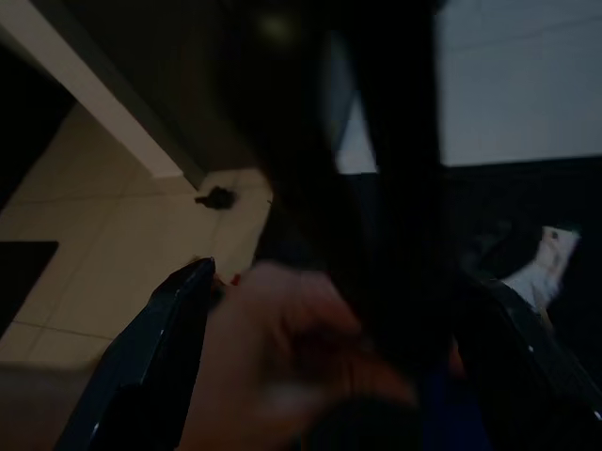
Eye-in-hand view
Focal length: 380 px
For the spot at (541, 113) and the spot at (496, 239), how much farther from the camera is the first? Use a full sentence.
Taking the spot at (496, 239) as the reference, the spot at (541, 113) is farther away by 15.3 cm.
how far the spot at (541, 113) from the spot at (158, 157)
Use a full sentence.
Measured in 3D, the distance from the spot at (541, 113) to the spot at (158, 157) is 107.6 cm.
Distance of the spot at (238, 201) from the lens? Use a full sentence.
The distance from the camera to the spot at (238, 201) is 115.3 cm.
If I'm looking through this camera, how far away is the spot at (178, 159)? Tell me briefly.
The spot at (178, 159) is at a depth of 118.6 cm.
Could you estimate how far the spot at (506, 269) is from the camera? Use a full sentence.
Measured from the camera, the spot at (506, 269) is 74.1 cm away.
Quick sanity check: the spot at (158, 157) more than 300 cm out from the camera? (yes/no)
No
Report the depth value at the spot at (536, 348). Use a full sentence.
Measured from the camera, the spot at (536, 348) is 7.1 cm away.
